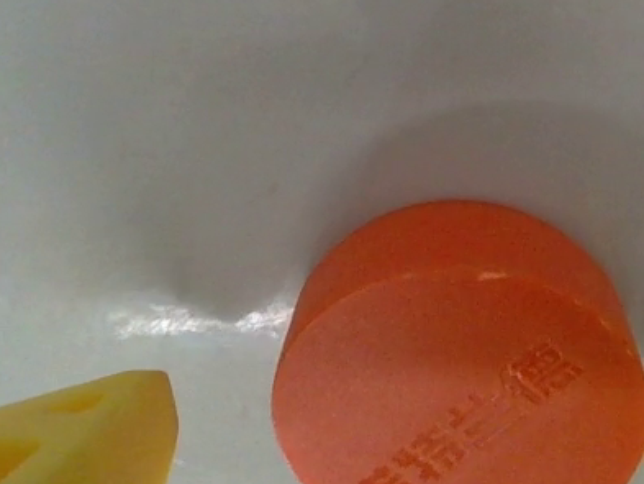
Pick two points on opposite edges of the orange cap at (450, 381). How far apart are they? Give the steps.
Real span ≈ 4.9 cm
Edge pixels: (278, 439), (626, 323)
Apparent span = √((626 - 278)² + (439 - 323)²) = 367 px
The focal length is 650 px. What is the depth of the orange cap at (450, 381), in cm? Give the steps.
Depth = focal length · real span / apparent span = 650 · 4.9 / 367 = 8.7 cm
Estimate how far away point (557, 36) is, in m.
0.08
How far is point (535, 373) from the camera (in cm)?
8.2
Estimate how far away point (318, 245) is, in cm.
9.5
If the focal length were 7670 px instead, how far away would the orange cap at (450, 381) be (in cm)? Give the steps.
Depth = focal length · real span / apparent span = 7670 · 4.9 / 367 = 102.4 cm
